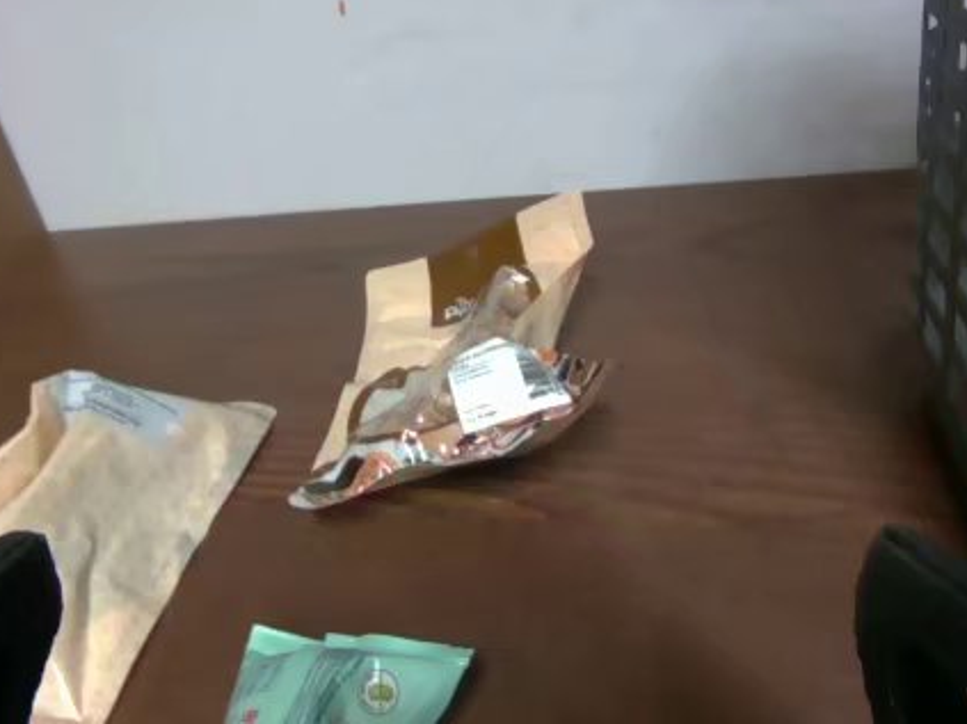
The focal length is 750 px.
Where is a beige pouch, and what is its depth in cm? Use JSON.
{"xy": [113, 476], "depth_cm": 34.8}
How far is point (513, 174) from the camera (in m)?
0.621
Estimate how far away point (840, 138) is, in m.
0.554
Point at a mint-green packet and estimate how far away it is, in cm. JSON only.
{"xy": [346, 679], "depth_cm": 23.2}
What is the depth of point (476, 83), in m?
0.586
